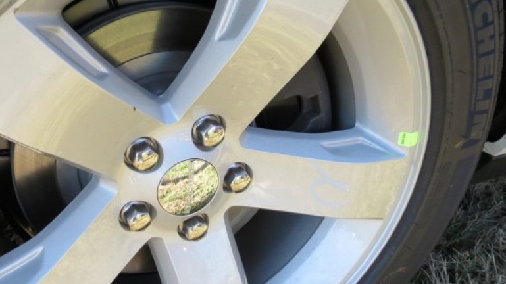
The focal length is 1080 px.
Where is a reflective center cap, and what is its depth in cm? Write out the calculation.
Position in the image: (188, 187)
Edge pixels: (161, 206), (215, 168)
Apparent size = sqrt((215 - 161)**2 + (206 - 168)**2) = 66 px
True size ~ 6.3 cm
Distance = focal length * true size / apparent size = 1080 * 6.3 / 66 = 103.1 cm
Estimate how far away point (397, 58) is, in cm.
103.8
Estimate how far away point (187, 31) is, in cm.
107.3
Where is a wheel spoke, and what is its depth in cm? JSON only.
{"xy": [47, 93], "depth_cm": 92.9}
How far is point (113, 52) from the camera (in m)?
1.04
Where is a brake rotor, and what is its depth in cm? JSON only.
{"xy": [154, 70], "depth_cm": 106.6}
